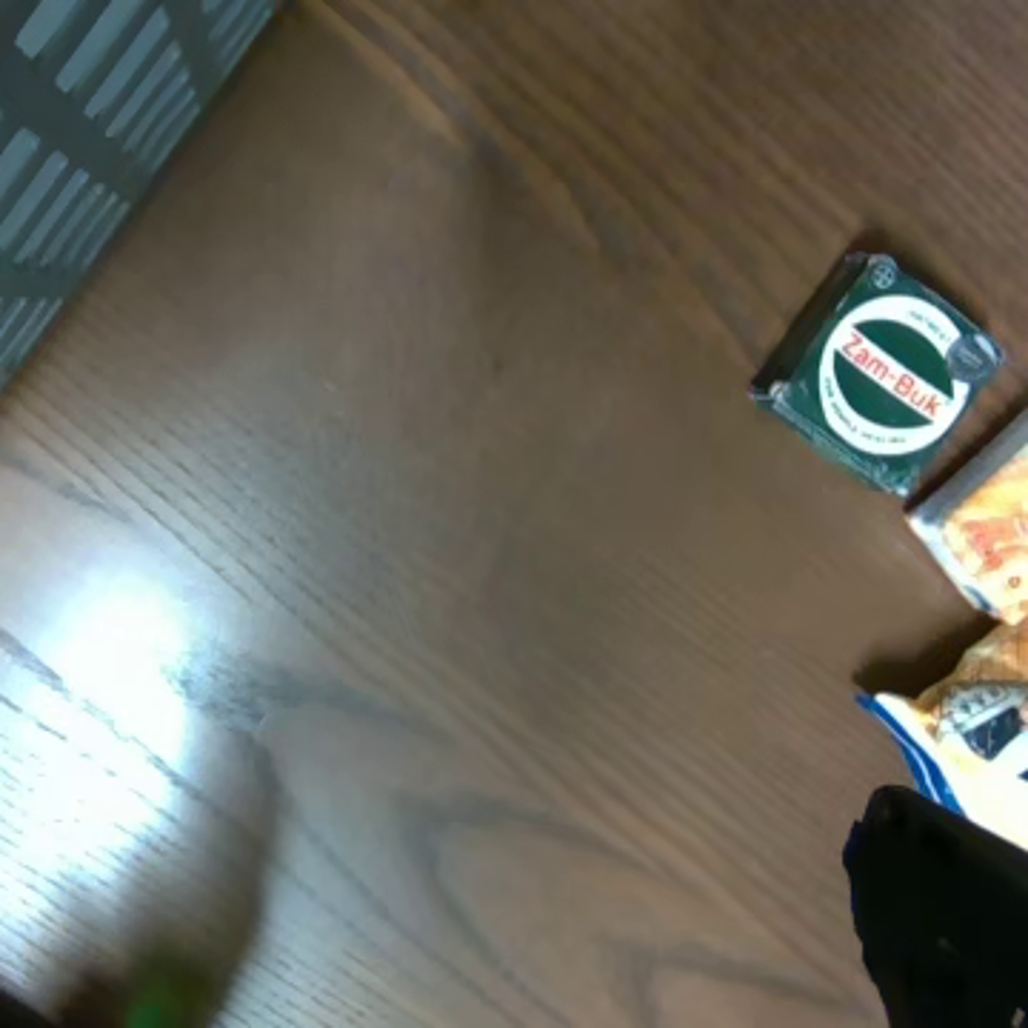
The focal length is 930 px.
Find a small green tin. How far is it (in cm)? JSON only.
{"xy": [880, 369], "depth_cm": 32.4}
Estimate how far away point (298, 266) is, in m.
0.335
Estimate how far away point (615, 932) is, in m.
0.380
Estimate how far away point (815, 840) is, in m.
0.377
